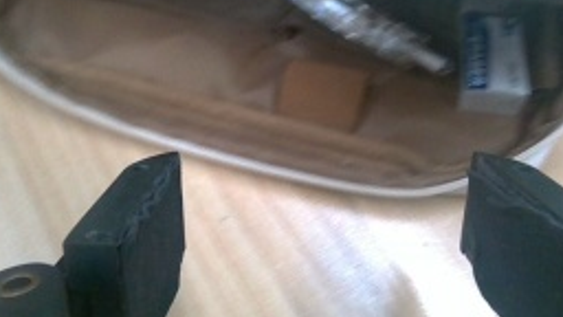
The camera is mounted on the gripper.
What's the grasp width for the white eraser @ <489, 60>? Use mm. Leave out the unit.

19

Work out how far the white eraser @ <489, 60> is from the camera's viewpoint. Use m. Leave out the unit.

0.152

